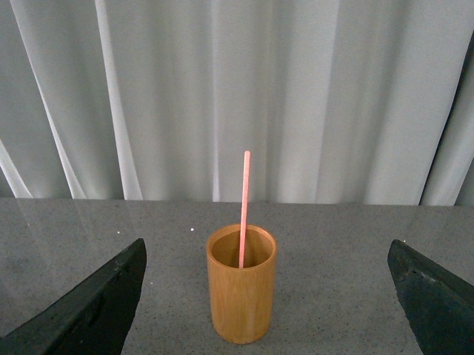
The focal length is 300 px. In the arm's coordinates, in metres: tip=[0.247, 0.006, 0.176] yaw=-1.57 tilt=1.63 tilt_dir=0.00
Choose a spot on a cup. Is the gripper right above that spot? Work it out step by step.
Cup: at (241, 292)
Where the gripper would land: below the picture
Error right in the picture: about -0.009 m
Error up in the picture: about 0.152 m
Picture right, in the arm's axes = (cos(yaw), sin(yaw)) = (cos(-1.57), sin(-1.57)) = (0.001, -1.000)
Picture up, in the arm's axes = (-sin(yaw), cos(yaw)) = (1.000, 0.001)
Move = error right * picture right + error up * picture up = -0.009 * (0.001, -1.000) + 0.152 * (1.000, 0.001) = (0.152, 0.009) m
Goal = tip + move = (0.247, 0.006) + (0.152, 0.009) = (0.399, 0.015) m
Distance to move = sqrt(0.152^2 + 0.009^2) = 0.152 m
Lined up (within 0.02 m)? 0.152 >= 0.02, so no
